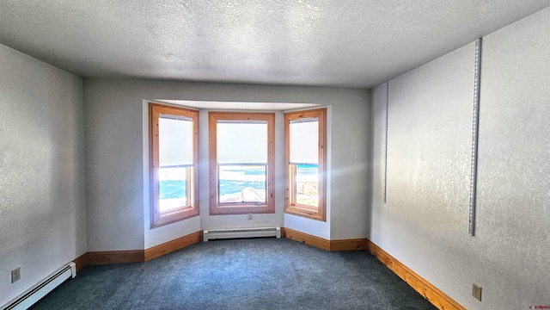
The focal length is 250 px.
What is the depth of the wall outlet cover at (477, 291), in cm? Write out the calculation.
Edges: (473, 283), (480, 301)
Actual size ≈ 15.7 cm
Size in pixels = sqrt((480 - 473)^2 + (301 - 283)^2) = 19 px
Distance from the camera = focal length * actual size / size in pixels = 250 * 15.7 / 19 = 206.6 cm
